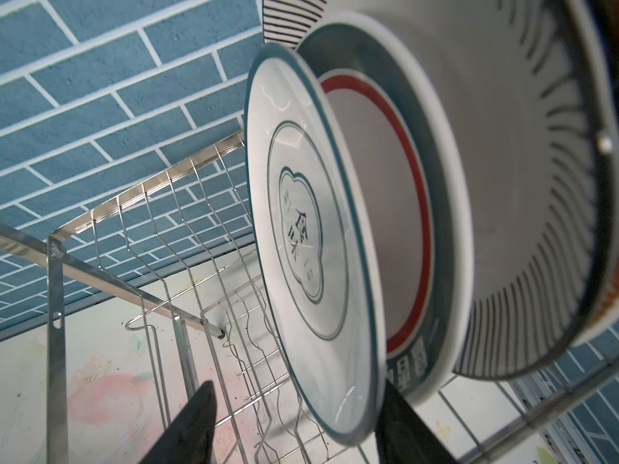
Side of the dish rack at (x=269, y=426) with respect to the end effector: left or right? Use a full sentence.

Relative to the gripper, the dish rack is on the left.

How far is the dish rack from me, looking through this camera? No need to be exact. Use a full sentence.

From the lens, the dish rack is about 16in away.

